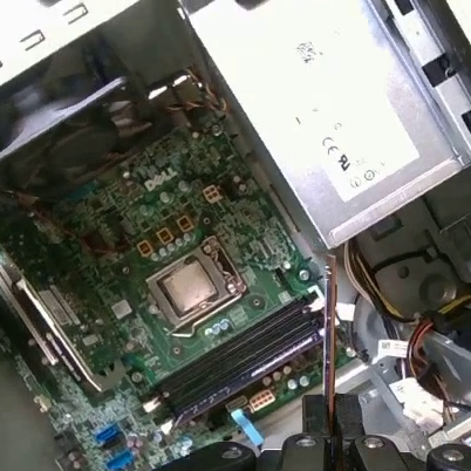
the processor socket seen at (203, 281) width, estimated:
7 centimetres
